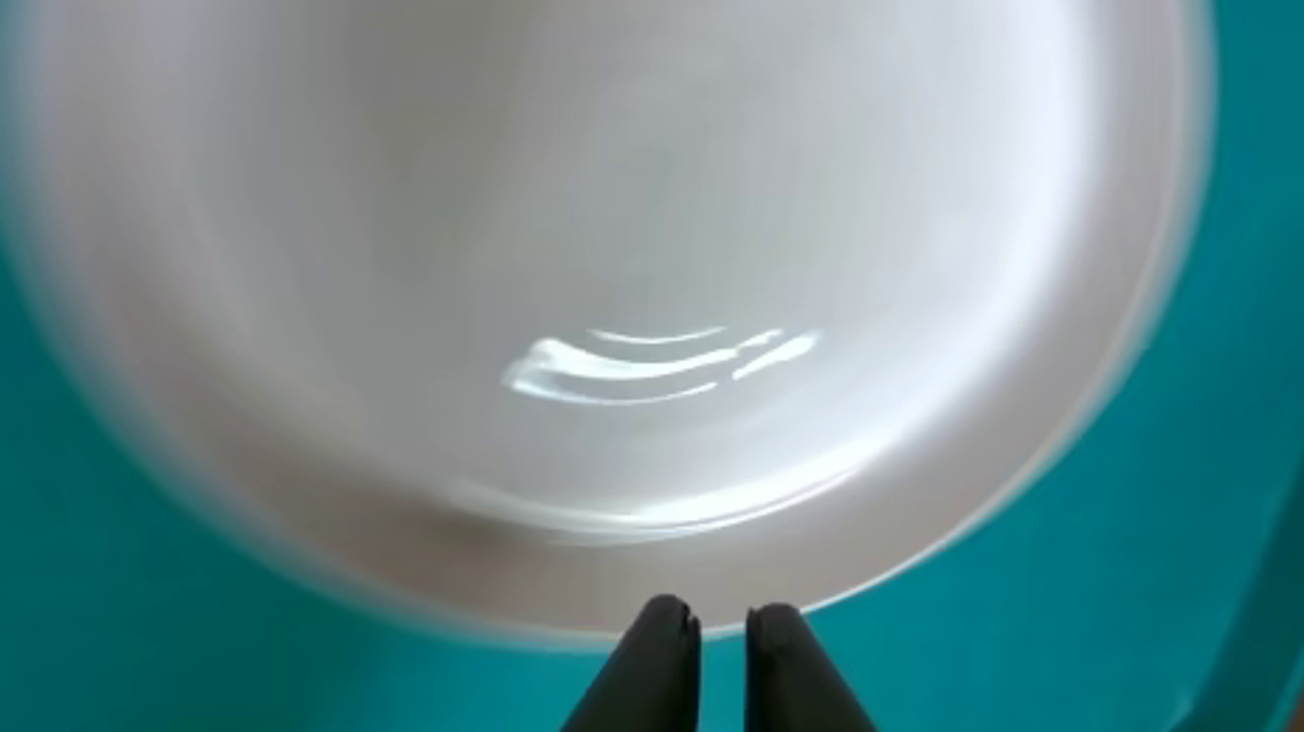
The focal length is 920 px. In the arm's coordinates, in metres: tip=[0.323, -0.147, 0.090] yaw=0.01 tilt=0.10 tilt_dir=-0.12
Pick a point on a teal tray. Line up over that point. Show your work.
Teal tray: at (85, 671)
Going straight down, the gripper lands at: (671, 277)
Gap right in the picture ≈ -0.139 m
Gap up in the picture ≈ -0.098 m
Picture right, in the arm's axes = (cos(yaw), sin(yaw)) = (cos(0.01), sin(0.01)) = (1.000, 0.010)
Picture up, in the arm's axes = (-sin(yaw), cos(yaw)) = (-0.010, 1.000)
Move = gap right × picture right + gap up × picture up = -0.139 × (1.000, 0.010) + (-0.098) × (-0.010, 1.000) = (-0.138, -0.099) m
Target = tip + move = (0.323, -0.147) + (-0.138, -0.099) = (0.185, -0.246) m
Distance to move = √((-0.138)² + (-0.099)²) = 0.170 m
Lined up already (within 0.02 m)? 0.170 ≥ 0.02, so no
